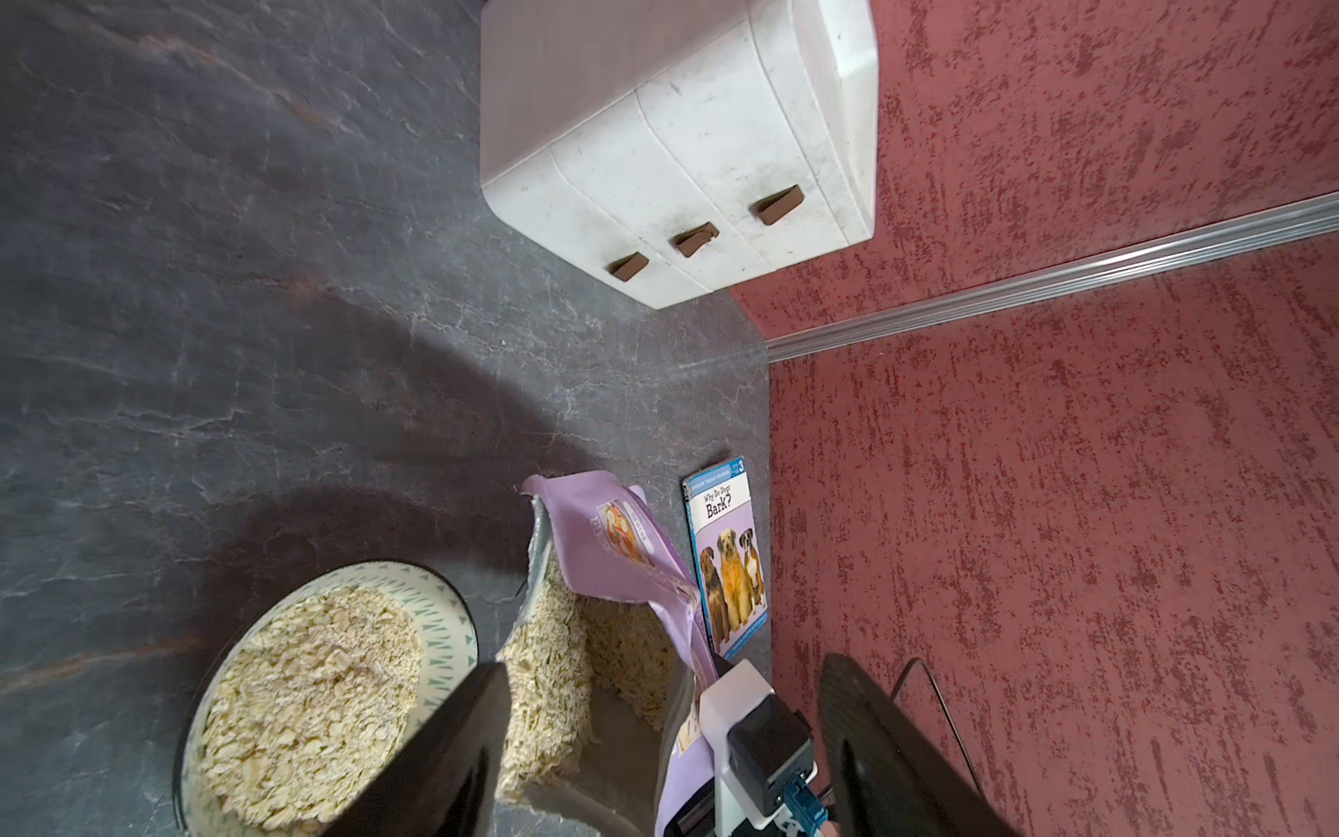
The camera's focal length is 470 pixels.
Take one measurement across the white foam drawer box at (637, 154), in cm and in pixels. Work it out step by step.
Actual span ≈ 37.3 cm
Opposite edges: (480, 154), (874, 154)
Apparent span = 874 − 480 = 394 px
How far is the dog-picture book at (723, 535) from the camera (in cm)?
60.0
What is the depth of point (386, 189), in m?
0.31
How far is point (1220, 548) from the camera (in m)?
0.57
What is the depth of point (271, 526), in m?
0.23
